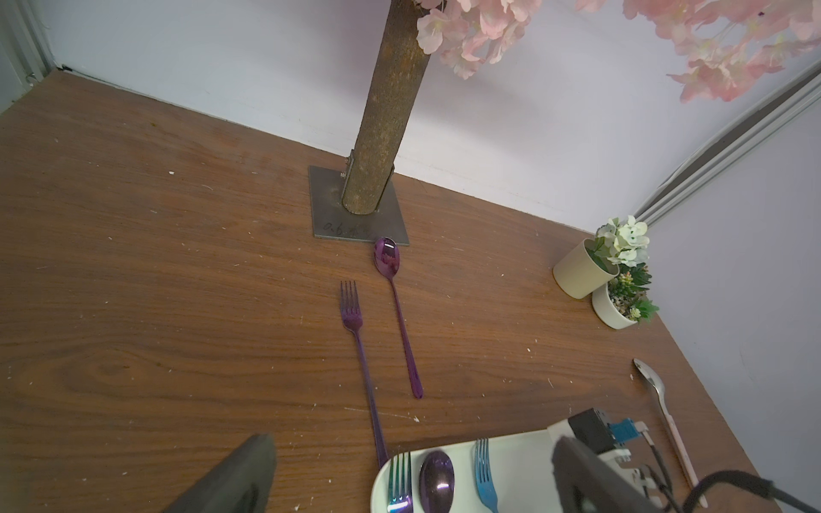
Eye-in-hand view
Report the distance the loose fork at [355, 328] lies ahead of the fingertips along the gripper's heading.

23.1 centimetres

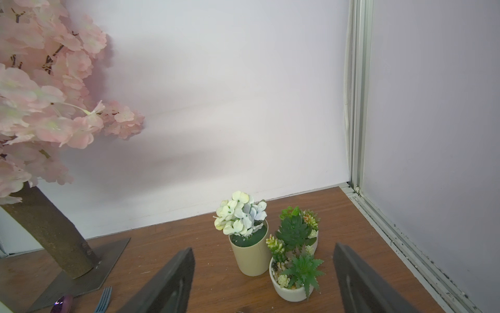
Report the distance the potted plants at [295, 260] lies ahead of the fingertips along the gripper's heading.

12.6 centimetres

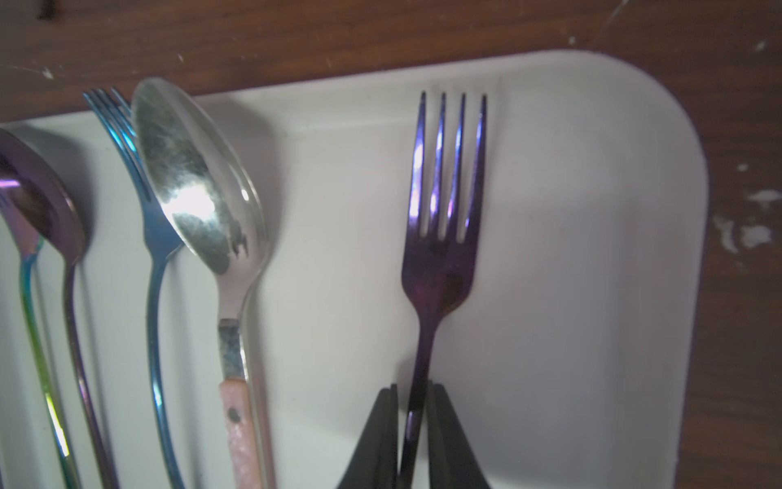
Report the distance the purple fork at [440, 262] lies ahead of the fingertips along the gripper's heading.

1.4 centimetres

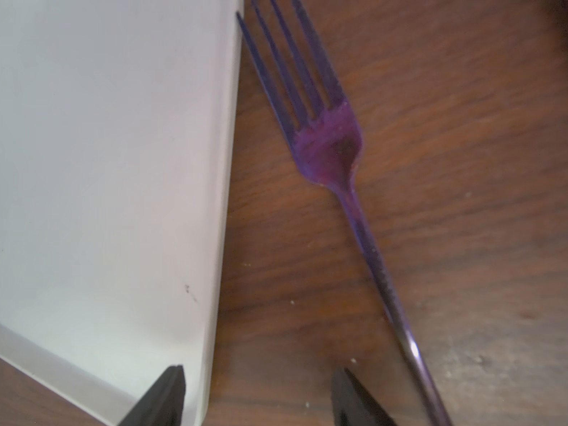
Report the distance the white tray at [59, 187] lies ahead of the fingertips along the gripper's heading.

8.3 centimetres

